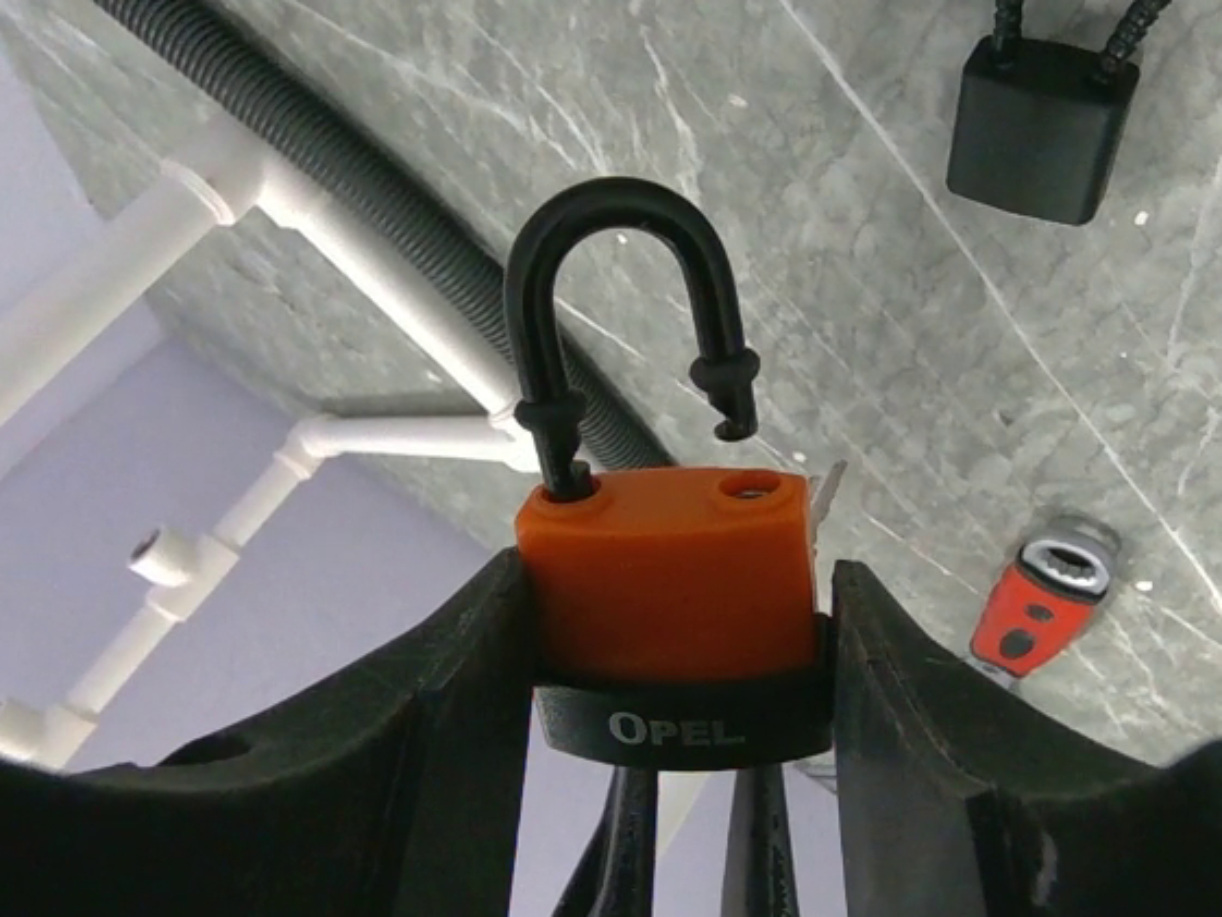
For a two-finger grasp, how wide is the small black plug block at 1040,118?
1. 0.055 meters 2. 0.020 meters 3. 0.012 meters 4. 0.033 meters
4
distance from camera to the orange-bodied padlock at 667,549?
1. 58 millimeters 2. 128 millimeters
2
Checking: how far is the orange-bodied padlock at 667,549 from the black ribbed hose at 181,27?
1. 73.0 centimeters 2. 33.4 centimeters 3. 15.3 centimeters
2
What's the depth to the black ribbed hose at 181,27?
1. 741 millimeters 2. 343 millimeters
2
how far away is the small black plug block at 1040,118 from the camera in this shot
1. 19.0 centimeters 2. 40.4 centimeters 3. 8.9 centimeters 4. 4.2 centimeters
1
